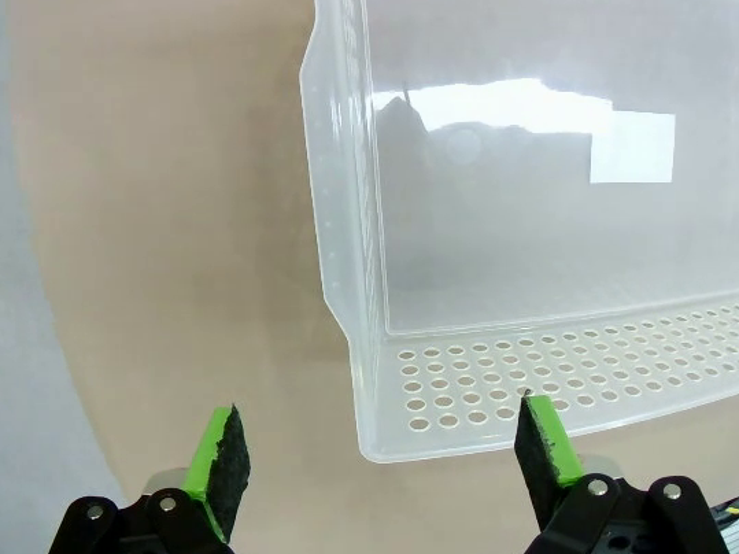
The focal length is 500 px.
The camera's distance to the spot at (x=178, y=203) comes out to 21.8cm.
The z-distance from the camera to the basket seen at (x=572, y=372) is 21.2cm.
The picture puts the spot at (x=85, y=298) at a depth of 23.5cm.
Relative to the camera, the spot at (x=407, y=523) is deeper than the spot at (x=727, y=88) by 10.2cm.
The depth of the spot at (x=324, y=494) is 28.9cm.
